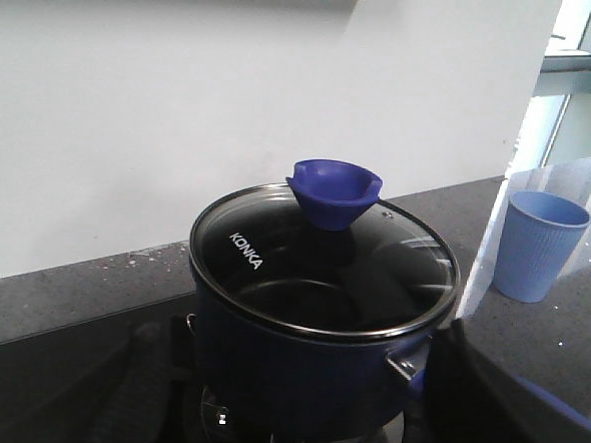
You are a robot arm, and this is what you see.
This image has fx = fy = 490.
From this vantage point, how far off is the pot seen at 316,318? -> roughly 247 mm
Relative to my gripper, is the light-blue ribbed cup seen at 545,225 on the left or the right? -> right
L/R offset to the pot seen at 316,318 from the tips? -> right 9 mm
